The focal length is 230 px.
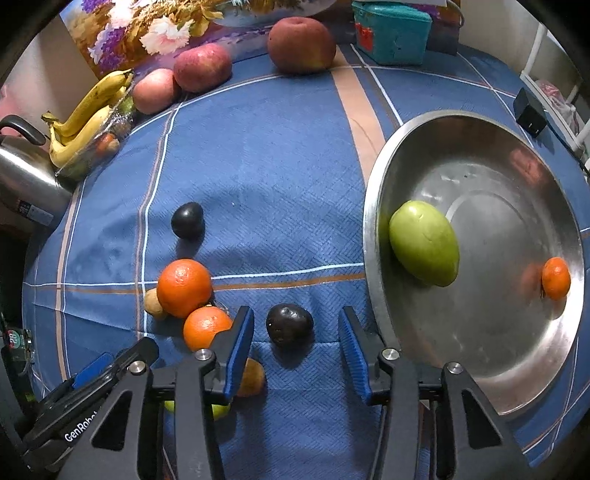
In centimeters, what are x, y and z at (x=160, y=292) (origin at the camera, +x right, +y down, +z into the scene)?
(-8.3, 2.4, 12.1)

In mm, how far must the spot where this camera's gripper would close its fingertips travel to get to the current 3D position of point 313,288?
20

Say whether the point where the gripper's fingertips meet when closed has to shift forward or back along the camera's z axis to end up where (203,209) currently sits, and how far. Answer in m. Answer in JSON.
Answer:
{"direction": "forward", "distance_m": 0.037}

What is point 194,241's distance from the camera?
16.0 cm

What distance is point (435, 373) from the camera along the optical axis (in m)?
0.062

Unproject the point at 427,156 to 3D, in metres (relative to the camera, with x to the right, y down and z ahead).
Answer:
(0.098, -0.071, 0.134)

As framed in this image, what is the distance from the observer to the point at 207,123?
0.628 ft

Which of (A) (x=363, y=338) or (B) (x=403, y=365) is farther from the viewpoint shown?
(A) (x=363, y=338)

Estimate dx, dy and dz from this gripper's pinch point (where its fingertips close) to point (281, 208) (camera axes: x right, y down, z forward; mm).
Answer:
(-9, -67, 21)

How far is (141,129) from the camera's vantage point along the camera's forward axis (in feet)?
0.732

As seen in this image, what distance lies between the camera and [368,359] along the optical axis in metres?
0.072

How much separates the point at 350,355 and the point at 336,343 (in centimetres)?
3.5

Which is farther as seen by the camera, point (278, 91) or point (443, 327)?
point (278, 91)

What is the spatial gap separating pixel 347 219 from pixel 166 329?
0.508 ft

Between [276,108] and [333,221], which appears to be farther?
[276,108]

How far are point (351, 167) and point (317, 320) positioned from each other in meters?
0.106

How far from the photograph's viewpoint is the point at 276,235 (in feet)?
0.481

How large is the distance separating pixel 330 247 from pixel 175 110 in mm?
258

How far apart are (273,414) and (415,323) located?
4.20 inches

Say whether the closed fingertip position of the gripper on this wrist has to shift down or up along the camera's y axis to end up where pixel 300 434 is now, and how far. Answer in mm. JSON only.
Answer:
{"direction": "down", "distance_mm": 82}

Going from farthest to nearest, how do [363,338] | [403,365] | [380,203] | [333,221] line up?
[333,221] → [380,203] → [363,338] → [403,365]

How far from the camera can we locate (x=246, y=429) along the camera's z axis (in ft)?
0.394

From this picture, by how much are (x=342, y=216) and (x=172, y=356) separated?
16.1 centimetres

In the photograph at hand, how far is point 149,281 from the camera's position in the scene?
161 millimetres

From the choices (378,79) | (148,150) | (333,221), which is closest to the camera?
(333,221)

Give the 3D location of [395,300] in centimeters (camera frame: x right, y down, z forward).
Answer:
(5.5, 2.5, 11.2)

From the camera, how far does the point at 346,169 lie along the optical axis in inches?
5.85
